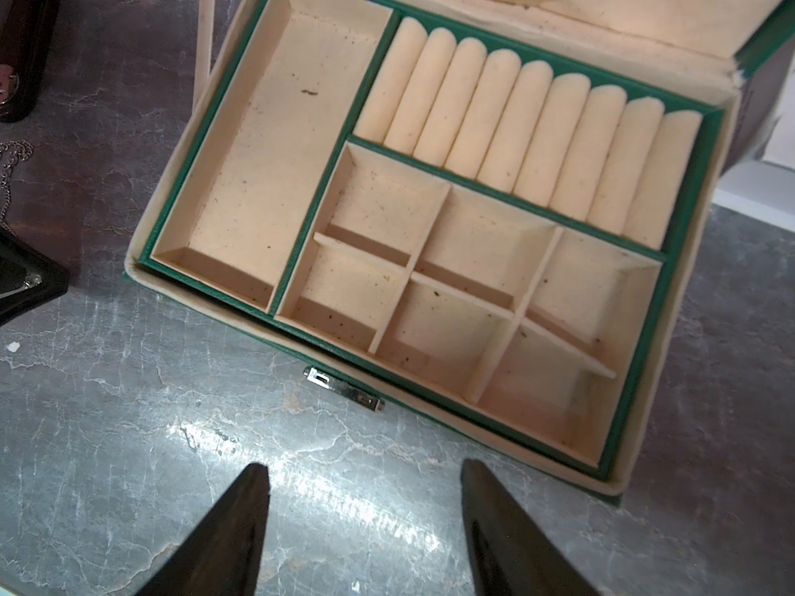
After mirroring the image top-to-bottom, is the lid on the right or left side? right
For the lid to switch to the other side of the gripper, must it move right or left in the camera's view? left
